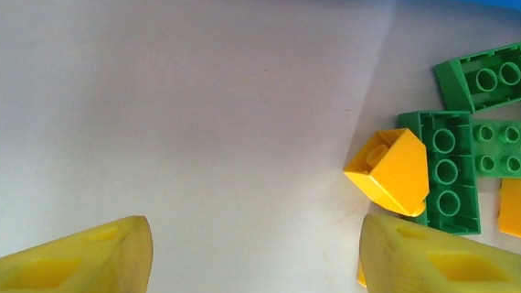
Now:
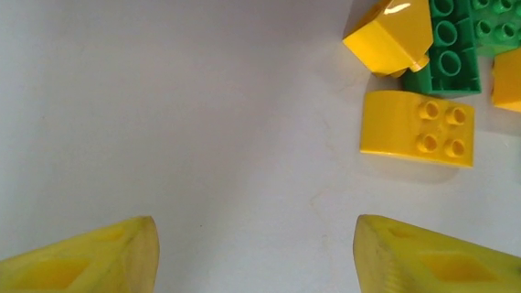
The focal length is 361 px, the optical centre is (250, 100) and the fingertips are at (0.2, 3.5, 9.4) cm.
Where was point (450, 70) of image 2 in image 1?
[449, 209]
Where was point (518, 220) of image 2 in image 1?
out of view
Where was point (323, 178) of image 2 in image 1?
out of view
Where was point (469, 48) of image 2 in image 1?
[470, 186]
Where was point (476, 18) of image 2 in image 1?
[479, 153]
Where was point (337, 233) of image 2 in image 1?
out of view
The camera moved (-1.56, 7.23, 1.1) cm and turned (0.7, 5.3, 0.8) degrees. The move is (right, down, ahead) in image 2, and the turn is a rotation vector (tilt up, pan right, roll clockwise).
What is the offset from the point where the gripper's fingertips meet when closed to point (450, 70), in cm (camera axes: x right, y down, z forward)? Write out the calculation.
Same point in image 1: (449, 209)
Lens distortion: small
Corrected for the turn = (449, 209) rotated by (-0.7, -5.3, -0.8) degrees = (410, 206)
Parallax in y = 206 - 70 = 136 px
Pixels from centre = 206 - 100 = 106 px
Depth = (focal length · move down - pixels from centre · move ahead) / parallax = (361 · 7.23 - 106 · 1.1) / 136 = (2610.03 - 116.6) / 136 = 2493.43 / 136 = 18.3 cm
Right of the camera ≈ 10.3 cm
Down from the camera ≈ -1.5 cm
Offset = (right, down, depth) - fingertips = (10.3, -1.5, 18.3) - (0.2, 3.5, 9.4) = (10.1, -5.0, 8.9) cm
Would closing now pinch that exact spot? no
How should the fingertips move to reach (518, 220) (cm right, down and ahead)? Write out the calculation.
Same point in image 1: out of view, so can't triangulate
Estimated depth ≈ 20.2 cm
Right of the camera ≈ 15.3 cm
Down from the camera ≈ 6.8 cm
Offset = (right, down, depth) - fingertips = (15.3, 6.8, 20.2) - (0.2, 3.5, 9.4) = (15.1, 3.3, 10.8) cm
Would closing now pinch that exact spot? no
